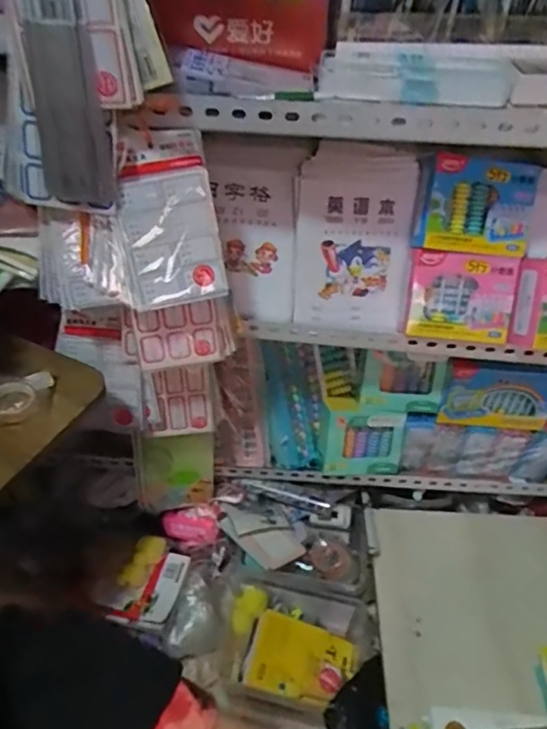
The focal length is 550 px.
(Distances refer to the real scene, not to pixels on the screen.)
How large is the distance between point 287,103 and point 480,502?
2.484 ft

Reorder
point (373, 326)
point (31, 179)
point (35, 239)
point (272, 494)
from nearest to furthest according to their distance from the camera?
point (31, 179) < point (35, 239) < point (373, 326) < point (272, 494)

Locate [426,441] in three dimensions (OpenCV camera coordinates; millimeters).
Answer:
(244, 122, 880)

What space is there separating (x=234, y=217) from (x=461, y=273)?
289 millimetres

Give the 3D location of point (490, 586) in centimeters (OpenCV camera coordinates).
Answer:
(35.1, 35.8, 89.4)

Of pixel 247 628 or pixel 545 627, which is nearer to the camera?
pixel 247 628

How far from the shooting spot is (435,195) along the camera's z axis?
25.73 inches

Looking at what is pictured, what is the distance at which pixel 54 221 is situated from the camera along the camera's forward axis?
0.57m

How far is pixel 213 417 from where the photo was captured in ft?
2.51

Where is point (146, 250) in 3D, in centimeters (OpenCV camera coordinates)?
(-12.9, -11.5, 56.0)

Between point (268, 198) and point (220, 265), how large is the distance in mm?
169

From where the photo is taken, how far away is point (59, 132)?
0.48m

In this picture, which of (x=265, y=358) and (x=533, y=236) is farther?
(x=265, y=358)

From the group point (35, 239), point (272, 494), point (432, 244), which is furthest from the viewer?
point (272, 494)

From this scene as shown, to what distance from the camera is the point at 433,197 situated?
2.129 feet

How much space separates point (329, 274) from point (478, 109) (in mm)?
250

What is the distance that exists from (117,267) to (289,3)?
1.018ft

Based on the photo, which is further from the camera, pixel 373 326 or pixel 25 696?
pixel 373 326

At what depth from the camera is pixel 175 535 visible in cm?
89.4

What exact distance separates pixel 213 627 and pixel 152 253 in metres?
0.55

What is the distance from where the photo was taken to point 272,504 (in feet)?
2.96

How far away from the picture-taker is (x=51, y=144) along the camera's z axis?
50.7 centimetres

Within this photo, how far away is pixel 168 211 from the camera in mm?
545
